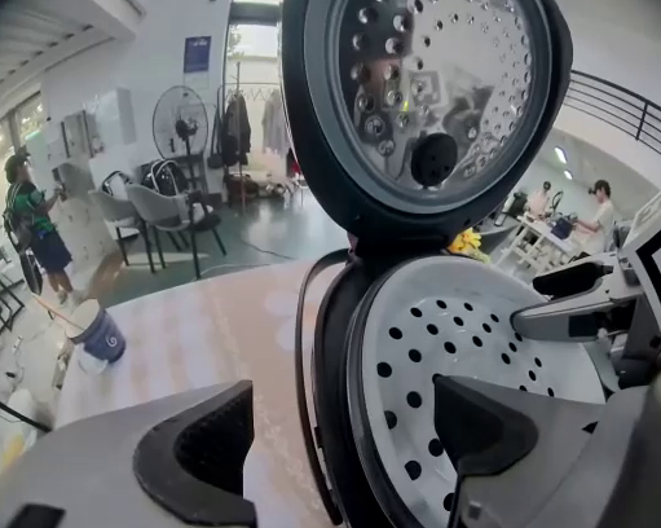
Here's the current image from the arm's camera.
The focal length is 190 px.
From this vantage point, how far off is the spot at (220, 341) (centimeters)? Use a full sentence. The spot at (220, 341) sits 27.3 cm from the camera.
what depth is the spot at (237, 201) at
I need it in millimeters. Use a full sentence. In camera coordinates, the spot at (237, 201) has a depth of 2429 mm.
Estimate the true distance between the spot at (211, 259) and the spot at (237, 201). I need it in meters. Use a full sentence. Between the spot at (211, 259) and the spot at (237, 201), the distance is 1.196 m.
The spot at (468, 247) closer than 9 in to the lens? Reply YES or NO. NO
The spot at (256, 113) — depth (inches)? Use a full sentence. Measured from the camera, the spot at (256, 113) is 87.6 in away.
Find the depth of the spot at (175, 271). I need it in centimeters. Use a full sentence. From where the picture was taken, the spot at (175, 271) is about 138.2 cm away.
